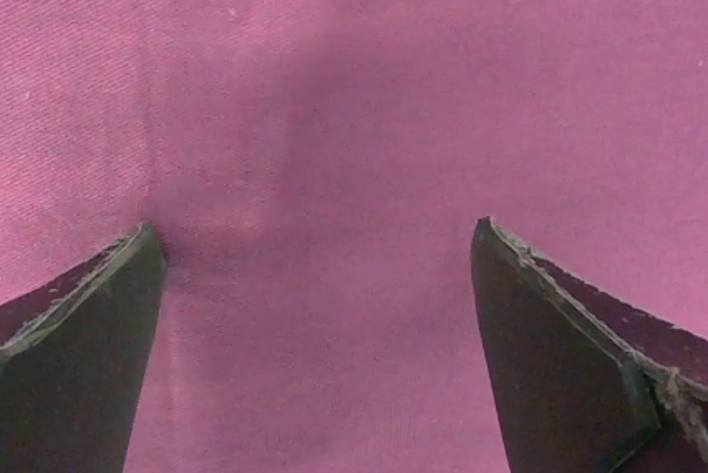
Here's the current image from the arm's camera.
Please report the distance between the lens and the cloth at pixel (305, 9). Answer: ~142 mm
How much do the fingers need to go left or right to get in line with the cloth at pixel (305, 9)? Answer: 1 mm to the left
